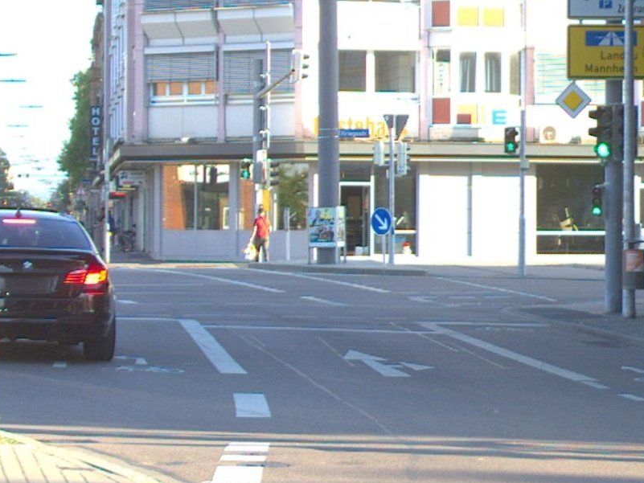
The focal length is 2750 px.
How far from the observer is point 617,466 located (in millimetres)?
16017

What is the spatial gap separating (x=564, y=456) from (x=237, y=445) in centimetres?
208

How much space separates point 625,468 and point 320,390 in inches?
312

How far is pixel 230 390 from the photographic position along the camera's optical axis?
2318cm

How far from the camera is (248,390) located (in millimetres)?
23235

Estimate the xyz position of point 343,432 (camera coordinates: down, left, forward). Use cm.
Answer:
(128, -15, 1850)

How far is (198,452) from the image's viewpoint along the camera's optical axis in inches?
647

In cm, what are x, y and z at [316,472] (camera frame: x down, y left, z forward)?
(126, 3, 1519)

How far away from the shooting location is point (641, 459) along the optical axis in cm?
1656

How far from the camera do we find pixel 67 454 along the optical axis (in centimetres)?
1594

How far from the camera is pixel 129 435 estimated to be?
58.7ft

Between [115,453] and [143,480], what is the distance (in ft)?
5.40

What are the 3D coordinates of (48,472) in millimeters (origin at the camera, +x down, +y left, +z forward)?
(1216, 1444, 14685)

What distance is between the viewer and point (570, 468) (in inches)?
618

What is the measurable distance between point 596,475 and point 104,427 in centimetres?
448

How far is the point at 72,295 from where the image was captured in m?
26.2
